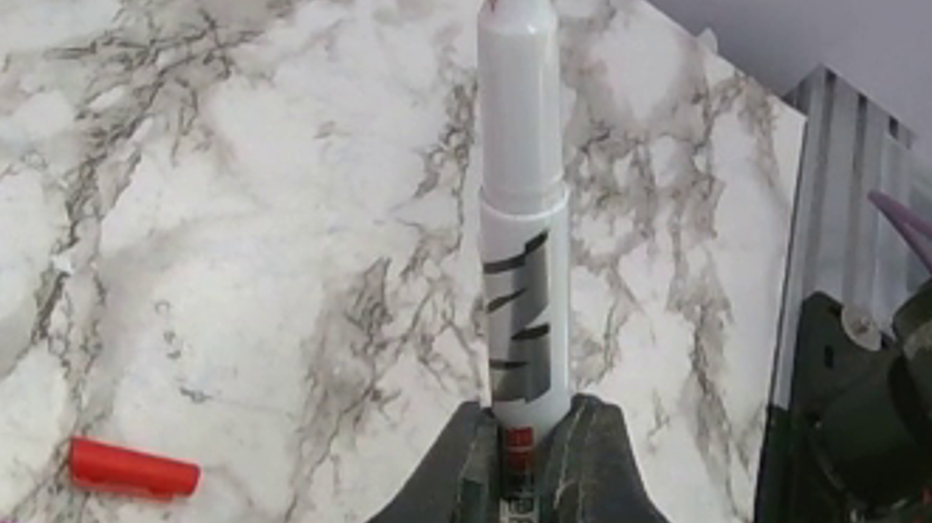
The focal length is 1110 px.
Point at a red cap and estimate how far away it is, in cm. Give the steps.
Pixel: (108, 467)
Opposite edges: (68, 458), (194, 488)
Size in pixels = √((194 - 68)² + (488 - 458)²) = 130 px
Physical size ≈ 4.0 cm
Depth = focal length · physical size / size in pixels = 1110 · 4.0 / 130 = 34.2 cm
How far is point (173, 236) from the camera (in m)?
0.421
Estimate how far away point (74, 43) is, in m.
0.440
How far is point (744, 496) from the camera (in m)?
0.523
